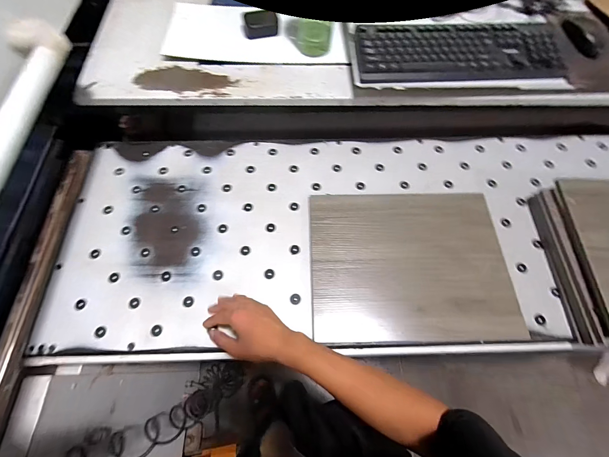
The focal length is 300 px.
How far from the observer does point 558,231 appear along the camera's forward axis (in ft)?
1.872

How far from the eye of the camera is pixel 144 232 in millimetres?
612

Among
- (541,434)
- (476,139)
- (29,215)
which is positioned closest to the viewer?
(29,215)

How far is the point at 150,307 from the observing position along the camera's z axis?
0.552 meters

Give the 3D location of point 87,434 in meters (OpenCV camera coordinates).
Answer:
(-0.447, 0.424, 0.609)

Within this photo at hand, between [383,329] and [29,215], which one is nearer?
[383,329]

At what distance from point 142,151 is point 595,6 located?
1072 mm

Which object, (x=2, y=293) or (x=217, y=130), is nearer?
(x=2, y=293)

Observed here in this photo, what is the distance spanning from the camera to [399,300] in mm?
551

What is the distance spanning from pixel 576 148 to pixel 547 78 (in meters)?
0.227

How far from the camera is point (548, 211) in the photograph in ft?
1.952

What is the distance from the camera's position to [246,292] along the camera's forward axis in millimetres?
566

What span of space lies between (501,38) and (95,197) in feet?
2.995

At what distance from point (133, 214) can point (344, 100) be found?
501mm

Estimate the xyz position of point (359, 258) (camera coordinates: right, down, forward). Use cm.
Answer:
(10.8, 5.8, 57.7)

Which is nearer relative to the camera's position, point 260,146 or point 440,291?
point 440,291

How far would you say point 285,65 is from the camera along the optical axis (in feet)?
2.157

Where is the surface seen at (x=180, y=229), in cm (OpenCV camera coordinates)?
(-25.8, 0.2, 61.4)

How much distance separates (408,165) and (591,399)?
1.537 m

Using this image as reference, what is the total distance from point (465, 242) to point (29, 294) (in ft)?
2.817

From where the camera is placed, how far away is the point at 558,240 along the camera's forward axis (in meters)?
0.572

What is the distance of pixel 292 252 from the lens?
0.597m

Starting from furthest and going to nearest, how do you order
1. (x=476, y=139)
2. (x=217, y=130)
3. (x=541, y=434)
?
(x=541, y=434), (x=217, y=130), (x=476, y=139)
